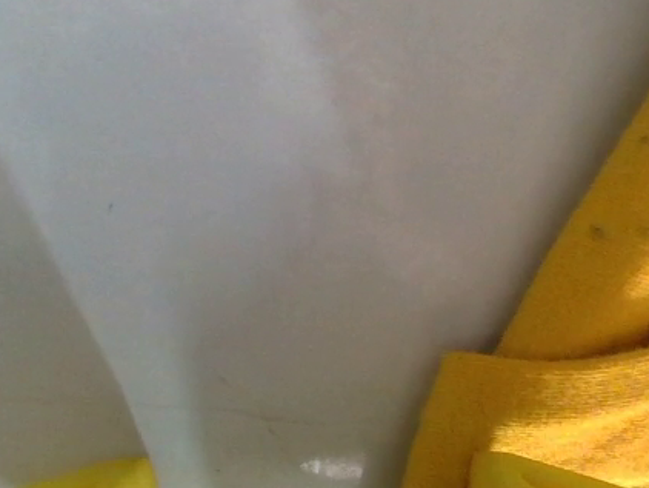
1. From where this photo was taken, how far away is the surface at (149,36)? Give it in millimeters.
73 millimeters
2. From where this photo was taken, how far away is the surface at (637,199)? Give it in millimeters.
89 millimeters
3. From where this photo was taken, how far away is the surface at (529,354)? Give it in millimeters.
93 millimeters
